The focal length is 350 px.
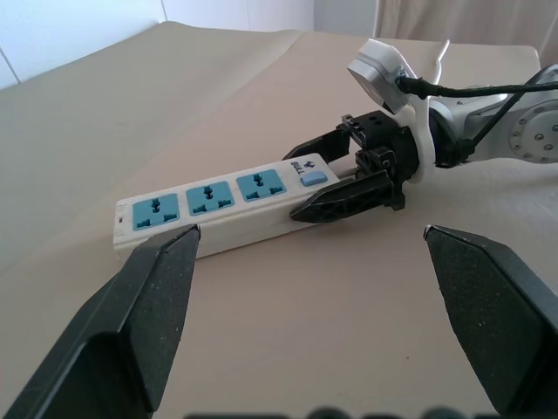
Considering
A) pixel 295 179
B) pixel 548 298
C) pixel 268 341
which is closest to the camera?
pixel 548 298

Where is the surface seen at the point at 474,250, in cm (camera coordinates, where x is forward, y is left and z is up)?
(7.9, -4.6, -0.9)

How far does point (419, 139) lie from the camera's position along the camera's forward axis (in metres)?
0.255

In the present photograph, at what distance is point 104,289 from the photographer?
6.6cm

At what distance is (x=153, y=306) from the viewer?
0.069 m

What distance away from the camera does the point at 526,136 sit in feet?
0.891

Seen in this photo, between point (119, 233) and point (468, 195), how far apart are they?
0.979 feet

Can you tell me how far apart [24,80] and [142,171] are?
46.4 cm

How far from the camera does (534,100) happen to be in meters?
0.258

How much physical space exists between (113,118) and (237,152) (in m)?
0.222

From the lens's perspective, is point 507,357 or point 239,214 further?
point 239,214

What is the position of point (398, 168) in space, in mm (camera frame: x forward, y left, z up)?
(264, -93, 32)

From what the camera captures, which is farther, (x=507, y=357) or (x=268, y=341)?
(x=268, y=341)

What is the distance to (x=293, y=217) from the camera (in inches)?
10.62

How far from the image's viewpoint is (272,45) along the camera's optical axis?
27.18 inches

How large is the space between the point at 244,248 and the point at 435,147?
0.572 feet

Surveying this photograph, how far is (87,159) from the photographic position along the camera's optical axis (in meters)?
0.410

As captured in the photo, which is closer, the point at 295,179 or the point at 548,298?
the point at 548,298

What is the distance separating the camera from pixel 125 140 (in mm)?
438

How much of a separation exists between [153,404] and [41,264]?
0.284 m

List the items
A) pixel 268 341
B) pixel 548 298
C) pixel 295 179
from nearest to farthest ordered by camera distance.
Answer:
pixel 548 298
pixel 268 341
pixel 295 179

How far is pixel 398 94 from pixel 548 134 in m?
0.130

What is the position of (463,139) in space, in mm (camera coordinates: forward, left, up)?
(272, -148, 57)
